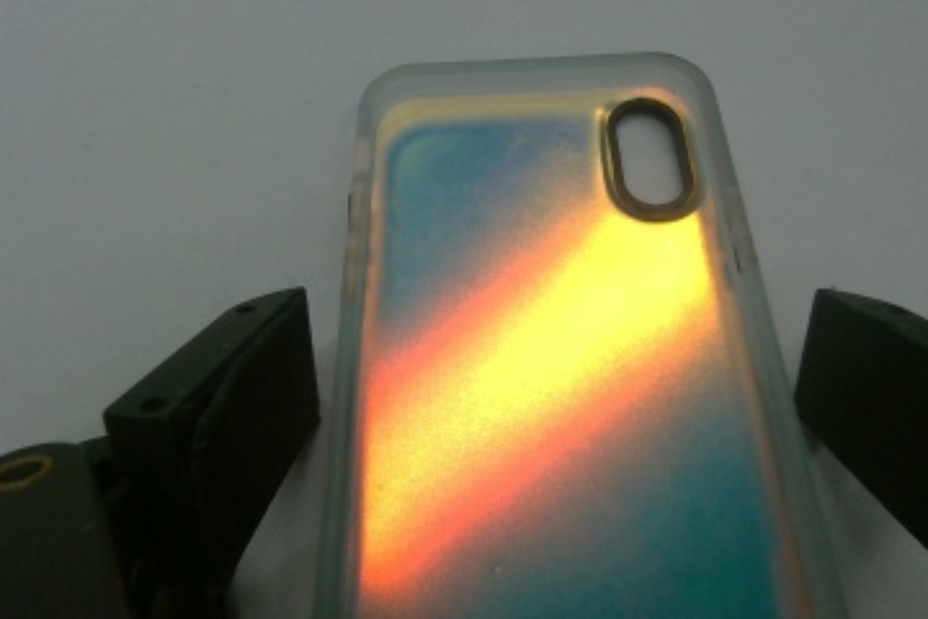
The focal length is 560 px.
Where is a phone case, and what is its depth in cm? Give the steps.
Pixel: (558, 375)
Edge pixels: (341, 336), (774, 336)
Size in pixels = 774 − 341 = 433 px
Real size ≈ 8.1 cm
Distance = focal length × real size / size in pixels = 560 × 8.1 / 433 = 10.5 cm
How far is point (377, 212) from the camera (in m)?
0.12
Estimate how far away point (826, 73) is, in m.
0.13
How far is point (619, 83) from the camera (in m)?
0.13
